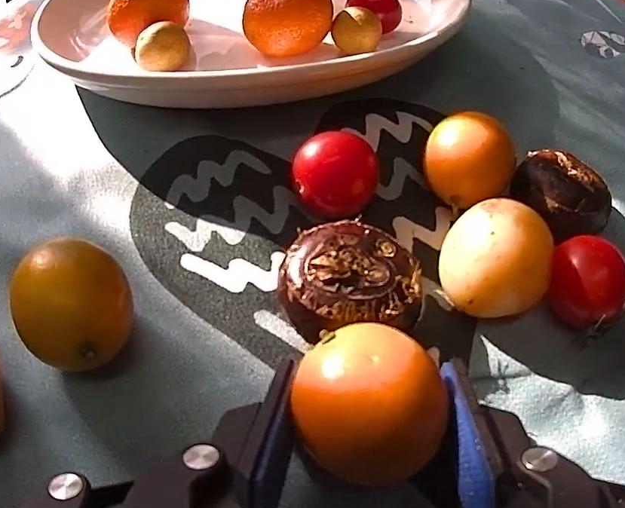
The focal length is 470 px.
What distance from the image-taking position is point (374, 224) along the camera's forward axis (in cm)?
16.8

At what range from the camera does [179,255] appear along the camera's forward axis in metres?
0.155

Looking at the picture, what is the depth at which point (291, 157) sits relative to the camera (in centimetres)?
18.7

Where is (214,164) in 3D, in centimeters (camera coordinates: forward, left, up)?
(17.7, 3.9, 3.5)

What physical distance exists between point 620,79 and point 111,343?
1.029 ft

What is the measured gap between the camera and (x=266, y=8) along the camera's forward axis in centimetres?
19.7

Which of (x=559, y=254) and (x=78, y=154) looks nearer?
(x=559, y=254)

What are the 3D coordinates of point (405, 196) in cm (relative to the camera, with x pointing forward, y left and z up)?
(17.6, -3.6, 2.2)

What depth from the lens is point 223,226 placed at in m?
0.165

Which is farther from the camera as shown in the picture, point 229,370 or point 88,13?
point 88,13

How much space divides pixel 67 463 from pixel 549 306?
0.164 metres

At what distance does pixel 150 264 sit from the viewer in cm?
15.3

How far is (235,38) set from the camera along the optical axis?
23.2cm

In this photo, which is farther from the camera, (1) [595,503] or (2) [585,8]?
(2) [585,8]

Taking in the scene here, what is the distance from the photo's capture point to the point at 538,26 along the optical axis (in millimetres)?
272

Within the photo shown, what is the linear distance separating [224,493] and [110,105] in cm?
19.1

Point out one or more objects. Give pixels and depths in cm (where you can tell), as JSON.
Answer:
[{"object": "pale yellow fruit", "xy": [494, 257], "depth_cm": 12.4}, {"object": "orange fruit", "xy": [369, 404], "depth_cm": 9.3}, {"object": "white plate", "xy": [436, 30]}]
